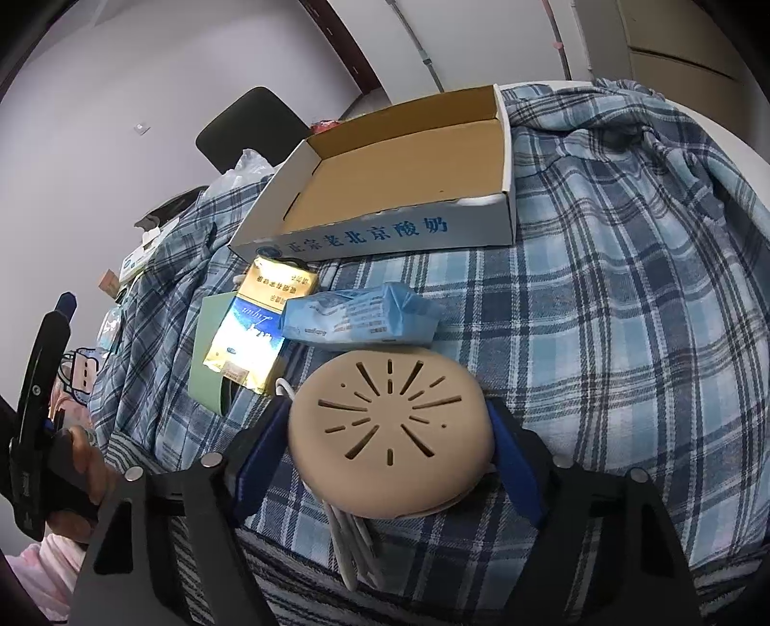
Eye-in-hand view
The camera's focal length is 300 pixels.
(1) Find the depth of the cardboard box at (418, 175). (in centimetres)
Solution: 23.3 centimetres
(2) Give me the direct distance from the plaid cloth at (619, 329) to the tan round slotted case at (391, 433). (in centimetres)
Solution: 11.4 centimetres
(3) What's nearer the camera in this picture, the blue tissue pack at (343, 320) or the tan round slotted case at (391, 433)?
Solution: the tan round slotted case
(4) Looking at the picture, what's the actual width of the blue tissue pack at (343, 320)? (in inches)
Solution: 1.1 inches
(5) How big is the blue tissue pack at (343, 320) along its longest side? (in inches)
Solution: 3.3 inches
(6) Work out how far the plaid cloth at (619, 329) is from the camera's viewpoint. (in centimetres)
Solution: 10.6 centimetres
